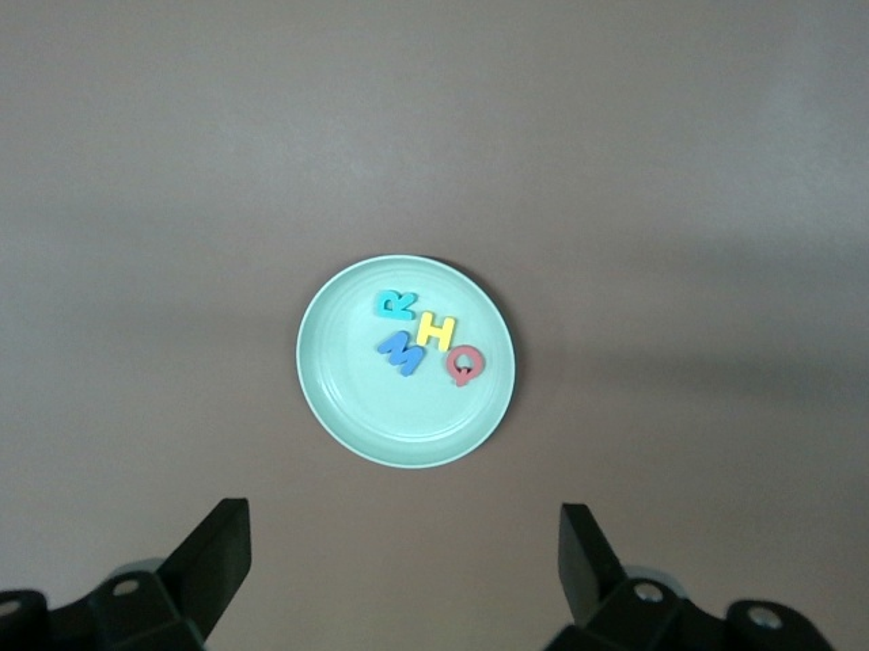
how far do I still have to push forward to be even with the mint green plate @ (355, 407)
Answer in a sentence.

Ignoring sideways offset, the mint green plate @ (355, 407) is ahead of the fingertips along the gripper's axis by 34.1 centimetres.

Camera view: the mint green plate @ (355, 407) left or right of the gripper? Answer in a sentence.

The side of the gripper that the mint green plate @ (355, 407) is on is the left.

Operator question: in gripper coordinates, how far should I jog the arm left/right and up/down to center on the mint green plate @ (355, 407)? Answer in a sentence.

In the gripper's own frame, pointing the fingers straight at the mint green plate @ (355, 407) calls for a shift of 7.1 centimetres to the left and 4.1 centimetres down.

